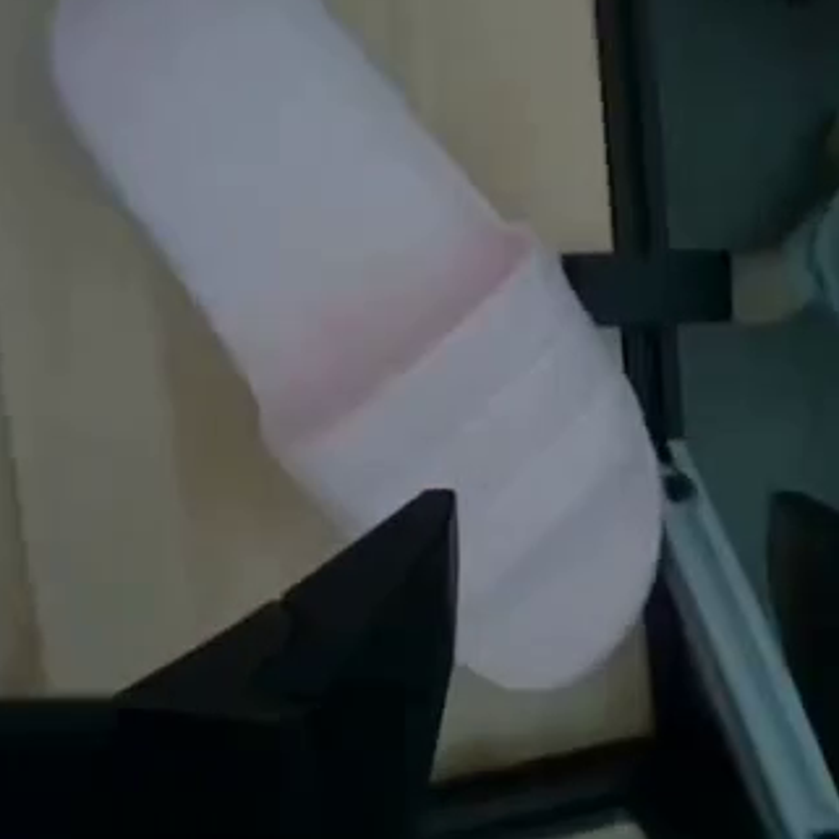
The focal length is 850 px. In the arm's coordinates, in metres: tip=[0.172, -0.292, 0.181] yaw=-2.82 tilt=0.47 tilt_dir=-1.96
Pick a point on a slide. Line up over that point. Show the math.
Slide: at (351, 335)
Where the gripper would land: (426, 463)
Error right in the image ≈ -0.017 m
Error up in the image ≈ 0.036 m
Image right, in the arm's axes = (cos(yaw), sin(yaw)) = (cos(-2.82), sin(-2.82)) = (-0.949, -0.316)
Image up, in the arm's axes = (-sin(yaw), cos(yaw)) = (0.316, -0.949)
Move = error right · image right + error up · image up = -0.017 · (-0.949, -0.316) + 0.036 · (0.316, -0.949) = (0.028, -0.029) m
New position = tip + move = (0.172, -0.292) + (0.028, -0.029) = (0.200, -0.321) m
Distance to move = √(0.028² + (-0.029)²) = 0.040 m
Lined up to begin with (within 0.02 m)? 0.040 ≥ 0.02, so no
